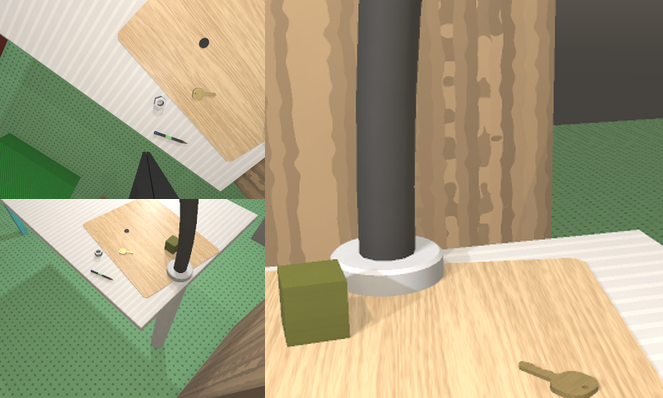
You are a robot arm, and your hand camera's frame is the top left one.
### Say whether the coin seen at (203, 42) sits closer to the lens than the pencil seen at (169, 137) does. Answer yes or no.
yes

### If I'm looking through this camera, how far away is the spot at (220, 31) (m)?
0.270 m

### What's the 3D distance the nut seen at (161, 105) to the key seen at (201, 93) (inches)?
3.8 in

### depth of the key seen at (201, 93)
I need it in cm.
30.2 cm

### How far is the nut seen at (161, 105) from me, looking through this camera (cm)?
31.1 cm

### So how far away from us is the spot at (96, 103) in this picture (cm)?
117.7 cm

